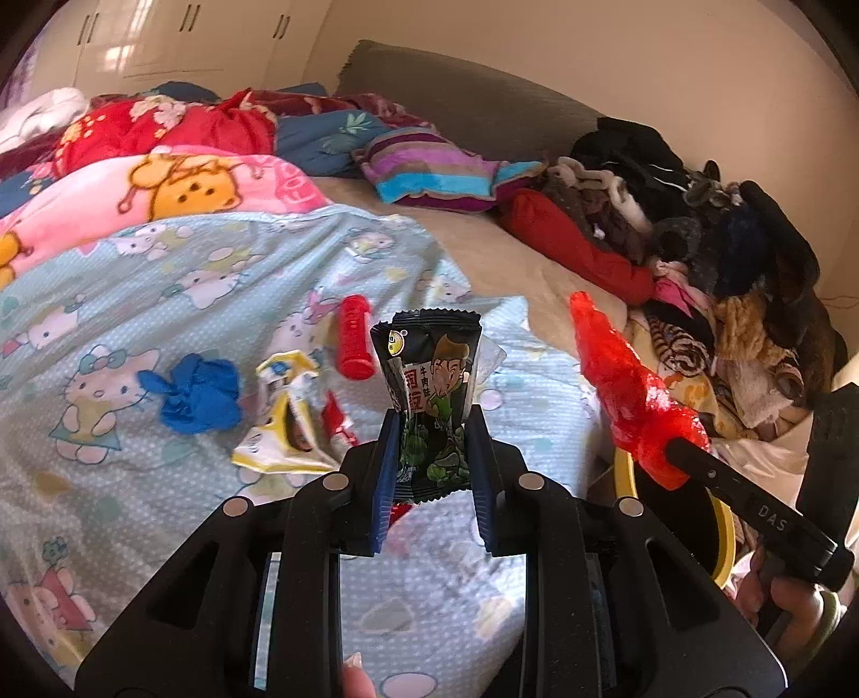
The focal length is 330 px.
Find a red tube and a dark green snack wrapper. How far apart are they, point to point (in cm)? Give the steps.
Red tube: at (354, 337), depth ≈ 30.2 cm
Dark green snack wrapper: at (431, 376), depth ≈ 11.3 cm
Difference in the image plane ≈ 7.2 cm
Depth difference = 30.2 − 11.3 = 18.9 cm
Total distance = √(difference in the image plane² + depth difference²) = √(7.2² + 18.9²) = 20.2 cm
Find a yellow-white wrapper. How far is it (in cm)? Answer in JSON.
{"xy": [284, 418], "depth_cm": 21.3}
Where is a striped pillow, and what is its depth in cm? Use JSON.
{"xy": [430, 172], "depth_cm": 70.1}
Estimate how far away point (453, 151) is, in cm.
77.6
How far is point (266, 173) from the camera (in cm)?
43.8
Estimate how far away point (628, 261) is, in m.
0.86
